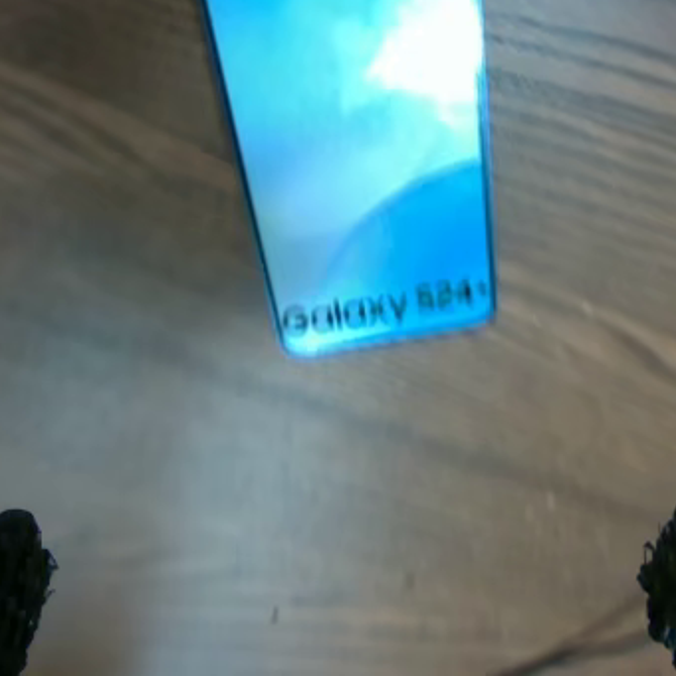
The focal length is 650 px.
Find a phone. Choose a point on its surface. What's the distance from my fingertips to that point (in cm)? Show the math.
Where the fingertips would meet: pixel (354, 548), depth ≈ 9.5 cm
Phone: pixel (347, 40), depth ≈ 17.8 cm
Forward = object depth − fingertip depth = 17.8 − 9.5 = 8.3 cm
Right of the fingertips ≈ -0.3 cm
Down from the fingertips ≈ -11.1 cm
Total distance = √(forward² + right² + down²) = √(8.3² + (-0.3)² + (-11.1)²) = 13.9 cm
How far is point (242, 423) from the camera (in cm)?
24.2
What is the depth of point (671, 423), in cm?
25.9
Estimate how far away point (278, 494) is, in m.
0.26
